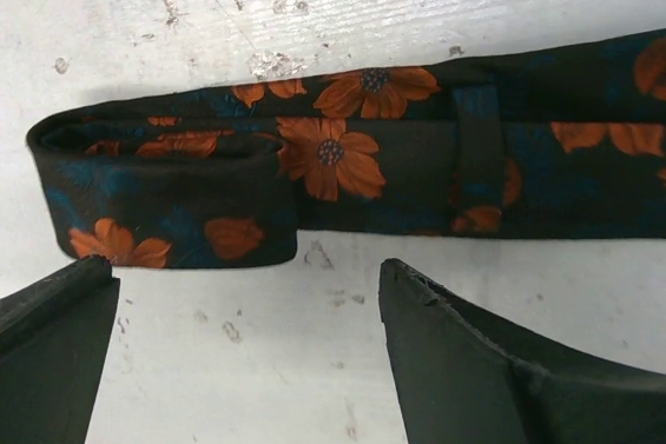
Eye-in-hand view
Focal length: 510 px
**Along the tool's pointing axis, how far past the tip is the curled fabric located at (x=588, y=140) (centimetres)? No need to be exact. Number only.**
3

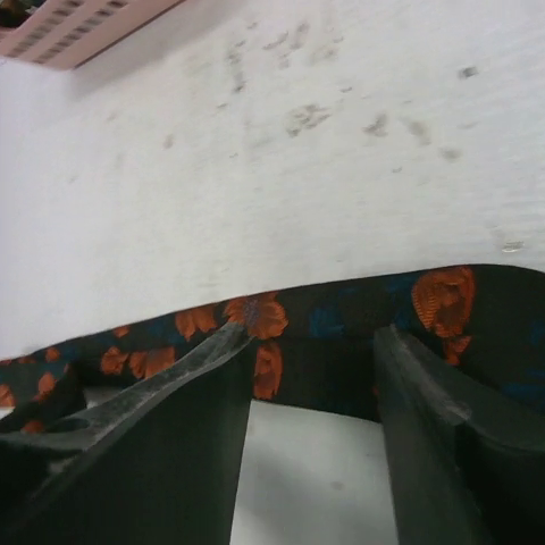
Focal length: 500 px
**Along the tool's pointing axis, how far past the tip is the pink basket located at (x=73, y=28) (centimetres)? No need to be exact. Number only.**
19

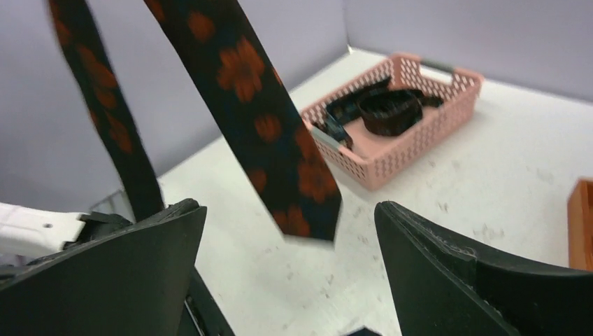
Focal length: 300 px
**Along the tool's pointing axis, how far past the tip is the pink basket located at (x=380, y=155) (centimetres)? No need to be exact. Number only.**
23

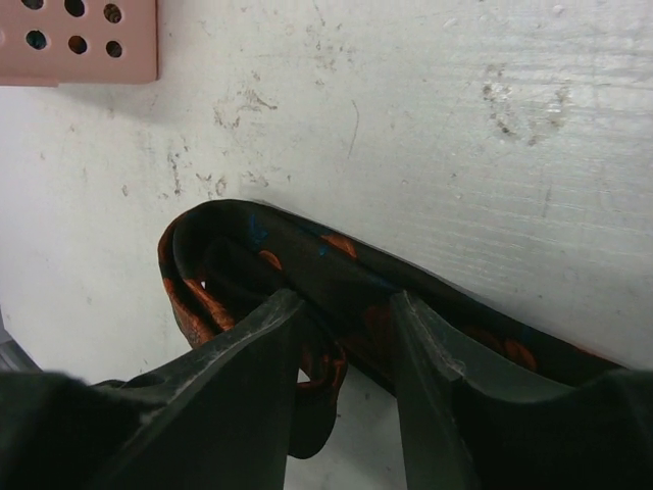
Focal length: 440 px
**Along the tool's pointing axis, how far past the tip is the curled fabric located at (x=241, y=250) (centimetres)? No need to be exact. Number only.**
4

